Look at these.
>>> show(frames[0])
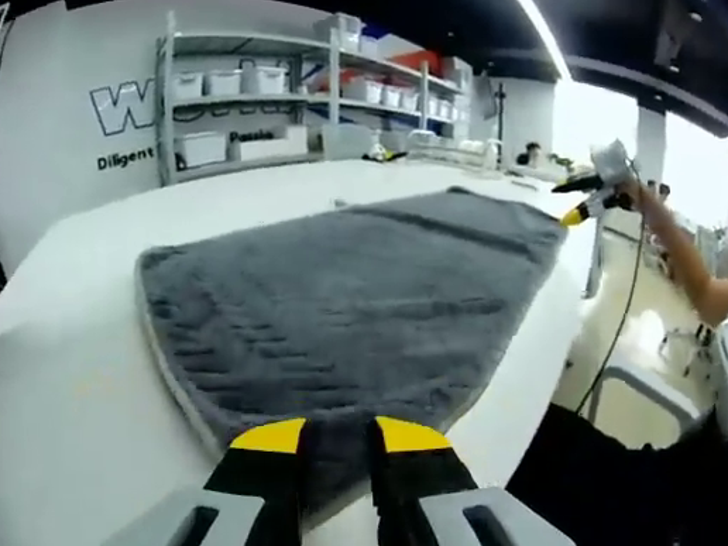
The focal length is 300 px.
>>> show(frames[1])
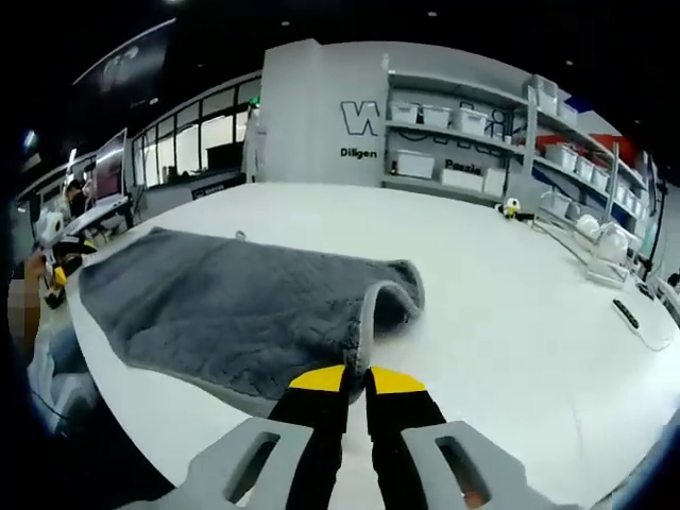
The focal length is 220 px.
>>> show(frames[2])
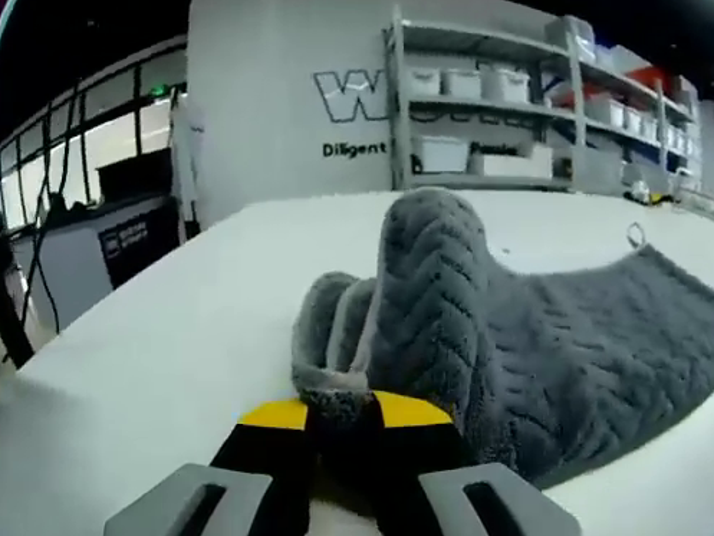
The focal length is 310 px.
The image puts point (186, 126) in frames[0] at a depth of 83.5 inches.
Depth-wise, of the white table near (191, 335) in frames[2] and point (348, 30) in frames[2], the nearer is the white table near (191, 335) in frames[2].
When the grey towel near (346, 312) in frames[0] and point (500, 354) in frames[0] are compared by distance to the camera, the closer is point (500, 354) in frames[0].
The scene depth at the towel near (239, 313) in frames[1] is 9.3 inches.
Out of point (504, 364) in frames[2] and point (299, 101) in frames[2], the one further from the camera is point (299, 101) in frames[2].
